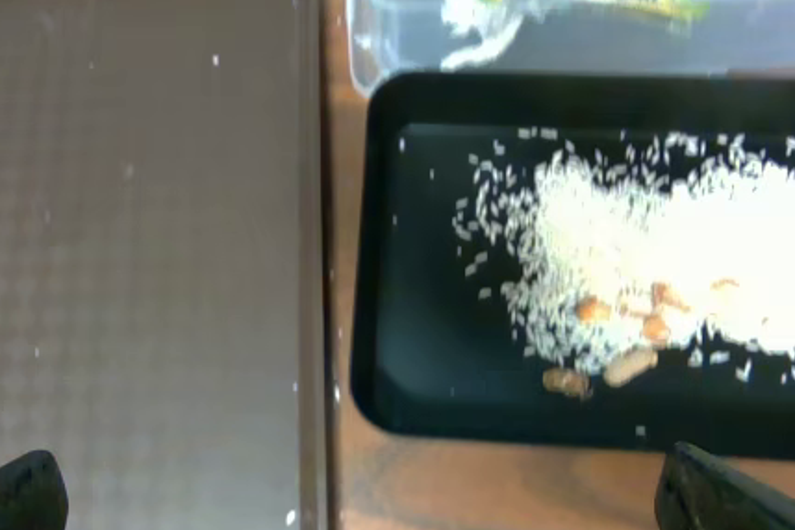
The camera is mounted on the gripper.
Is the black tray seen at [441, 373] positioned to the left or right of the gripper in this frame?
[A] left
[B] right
[B]
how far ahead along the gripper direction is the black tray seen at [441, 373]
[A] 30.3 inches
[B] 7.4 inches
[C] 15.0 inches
[B]
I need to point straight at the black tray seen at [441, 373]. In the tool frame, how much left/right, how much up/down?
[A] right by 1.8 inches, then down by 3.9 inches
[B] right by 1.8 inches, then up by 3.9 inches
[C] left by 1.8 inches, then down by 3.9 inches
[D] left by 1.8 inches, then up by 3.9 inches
[A]
